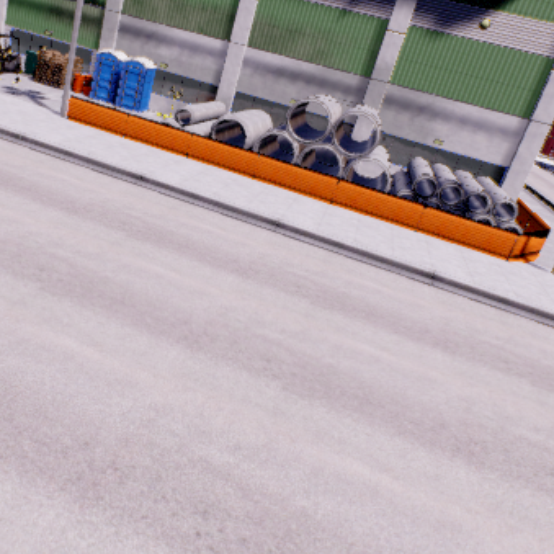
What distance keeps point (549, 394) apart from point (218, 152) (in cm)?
1415

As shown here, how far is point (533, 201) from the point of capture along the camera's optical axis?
39.6m

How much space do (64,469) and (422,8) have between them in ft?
88.9

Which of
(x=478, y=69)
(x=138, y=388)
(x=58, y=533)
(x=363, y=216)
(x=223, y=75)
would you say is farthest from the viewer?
(x=223, y=75)

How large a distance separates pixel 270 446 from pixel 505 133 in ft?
81.0

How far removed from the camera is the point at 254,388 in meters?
9.28

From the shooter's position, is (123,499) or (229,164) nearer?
(123,499)

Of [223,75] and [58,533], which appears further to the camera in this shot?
[223,75]

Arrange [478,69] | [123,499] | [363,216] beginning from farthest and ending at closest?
[478,69] > [363,216] > [123,499]

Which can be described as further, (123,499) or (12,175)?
(12,175)

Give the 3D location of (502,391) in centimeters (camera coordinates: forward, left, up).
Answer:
(1197, -457, -227)

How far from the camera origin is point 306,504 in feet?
24.4

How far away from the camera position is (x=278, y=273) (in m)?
14.0

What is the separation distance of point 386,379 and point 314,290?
3495 mm

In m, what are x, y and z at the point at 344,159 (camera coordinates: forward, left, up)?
(23.82, -2.94, 5.42)

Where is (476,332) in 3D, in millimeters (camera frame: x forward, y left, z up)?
(14391, -4956, -1301)

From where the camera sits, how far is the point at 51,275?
1040 centimetres

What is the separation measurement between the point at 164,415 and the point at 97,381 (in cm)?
120

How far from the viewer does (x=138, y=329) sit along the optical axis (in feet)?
31.8

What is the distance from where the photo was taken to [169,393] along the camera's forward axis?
27.7 feet

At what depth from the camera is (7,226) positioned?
11694mm

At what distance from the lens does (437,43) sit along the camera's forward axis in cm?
2653

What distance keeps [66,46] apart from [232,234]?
22820 mm
